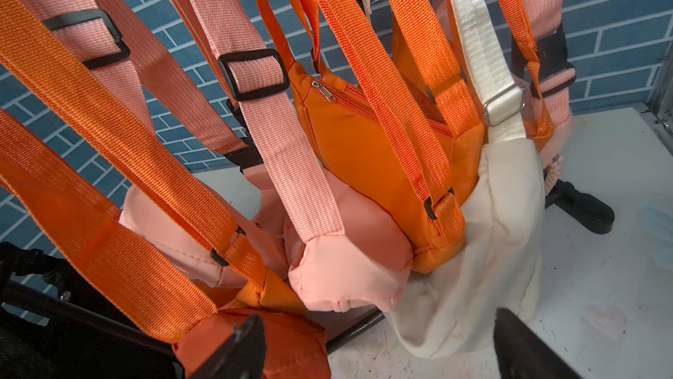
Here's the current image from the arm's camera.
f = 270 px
In gripper terms, how much left/right and up/down until the tool tip points at the buckle @ x=54, y=21?
[1] left: 17 centimeters / up: 9 centimeters
[2] right: 17 centimeters / down: 9 centimeters
[3] right: 17 centimeters / up: 9 centimeters
[4] left: 17 centimeters / down: 9 centimeters
Answer: 1
What is the forward (approach-axis) distance from the jaw tips to the buckle @ x=54, y=21?
[1] 9 centimeters
[2] 3 centimeters
[3] 6 centimeters
[4] 2 centimeters
Answer: 1
